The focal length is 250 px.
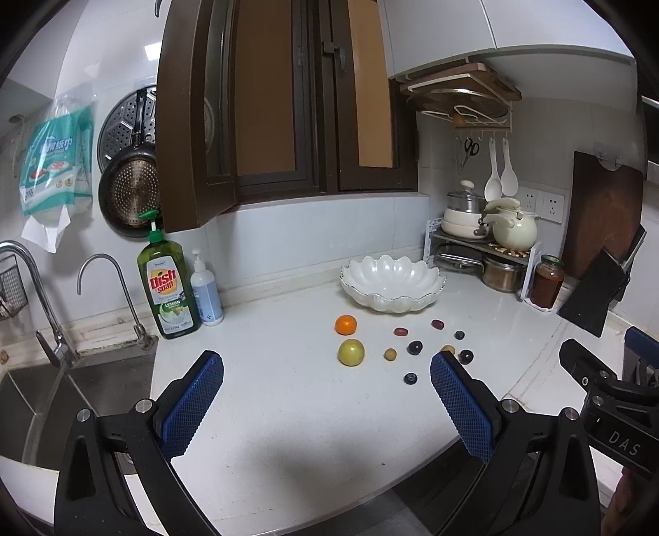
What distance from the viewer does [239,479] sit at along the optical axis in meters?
0.23

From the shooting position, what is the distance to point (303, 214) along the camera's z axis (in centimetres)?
68.5

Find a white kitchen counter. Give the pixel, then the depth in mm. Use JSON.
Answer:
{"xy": [268, 391], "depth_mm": 389}

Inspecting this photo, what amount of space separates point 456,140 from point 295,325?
2.738 feet

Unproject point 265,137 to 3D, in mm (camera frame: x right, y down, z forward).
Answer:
(-193, -446, 693)

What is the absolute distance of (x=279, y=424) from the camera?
0.33 meters

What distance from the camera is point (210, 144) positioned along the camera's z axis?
18.79 inches

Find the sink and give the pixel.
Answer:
(24, 396)

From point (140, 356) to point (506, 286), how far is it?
1.04 m

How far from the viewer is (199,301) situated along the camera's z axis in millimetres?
540

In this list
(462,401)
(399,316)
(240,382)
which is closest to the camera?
(462,401)

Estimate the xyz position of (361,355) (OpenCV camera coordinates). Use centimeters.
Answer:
(6.2, 13.5, 43.7)

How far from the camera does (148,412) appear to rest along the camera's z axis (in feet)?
0.20

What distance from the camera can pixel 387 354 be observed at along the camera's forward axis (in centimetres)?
44.8

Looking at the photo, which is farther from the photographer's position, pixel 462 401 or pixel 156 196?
pixel 156 196

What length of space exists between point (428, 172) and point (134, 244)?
988mm

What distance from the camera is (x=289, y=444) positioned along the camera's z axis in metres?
0.29

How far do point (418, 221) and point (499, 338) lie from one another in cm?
54.8

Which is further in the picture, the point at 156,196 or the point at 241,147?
the point at 241,147

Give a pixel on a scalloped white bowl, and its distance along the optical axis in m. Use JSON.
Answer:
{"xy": [393, 283], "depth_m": 0.735}

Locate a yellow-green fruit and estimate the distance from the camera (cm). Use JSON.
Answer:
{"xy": [351, 352], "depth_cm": 43.0}
